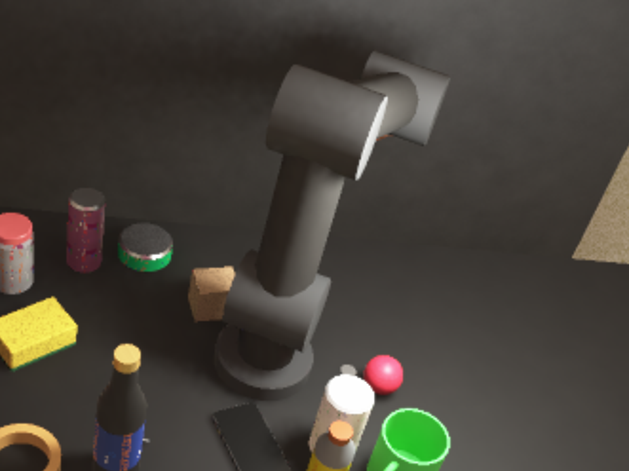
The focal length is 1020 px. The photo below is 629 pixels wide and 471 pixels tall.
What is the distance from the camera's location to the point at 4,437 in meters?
1.299

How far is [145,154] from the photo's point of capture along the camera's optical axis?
1.880 metres

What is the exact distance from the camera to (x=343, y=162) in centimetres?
123.5

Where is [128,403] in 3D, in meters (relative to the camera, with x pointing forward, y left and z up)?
(1.199, 0.221, -0.199)

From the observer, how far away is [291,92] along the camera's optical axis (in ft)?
4.022

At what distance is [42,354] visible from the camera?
142.5cm

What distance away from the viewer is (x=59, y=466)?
4.220 feet

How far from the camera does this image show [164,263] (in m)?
1.607

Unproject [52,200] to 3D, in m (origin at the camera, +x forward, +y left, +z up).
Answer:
(1.932, 0.498, 0.067)

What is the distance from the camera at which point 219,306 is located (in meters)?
1.537

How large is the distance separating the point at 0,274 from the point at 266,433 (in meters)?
0.455

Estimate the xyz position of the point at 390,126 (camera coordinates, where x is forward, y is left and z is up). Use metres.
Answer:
(1.398, -0.102, 0.147)

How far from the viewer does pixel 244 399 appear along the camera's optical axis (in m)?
1.450

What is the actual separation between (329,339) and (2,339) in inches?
19.19
